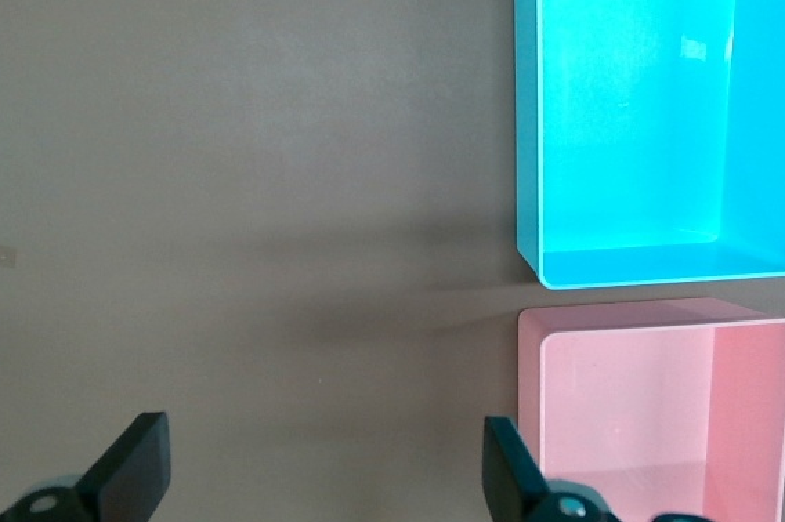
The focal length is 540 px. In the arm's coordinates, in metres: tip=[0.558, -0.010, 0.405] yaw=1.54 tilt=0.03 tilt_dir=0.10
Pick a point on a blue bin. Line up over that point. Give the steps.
Blue bin: at (523, 107)
Where the gripper would land: (351, 235)
Offset right in the picture ≈ 0.165 m
Offset up in the picture ≈ 0.128 m
Picture right, in the arm's axes = (cos(yaw), sin(yaw)) = (cos(1.54), sin(1.54)) = (0.031, 1.000)
Picture up, in the arm's axes = (-sin(yaw), cos(yaw)) = (-1.000, 0.031)
Move = offset right * picture right + offset up * picture up = 0.165 * (0.031, 1.000) + 0.128 * (-1.000, 0.031) = (-0.123, 0.169) m
Goal = tip + move = (0.558, -0.010) + (-0.123, 0.169) = (0.435, 0.159) m
Length of the move = sqrt((-0.123)^2 + 0.169^2) = 0.209 m
Lined up already (within 0.02 m)? 0.209 >= 0.02, so no
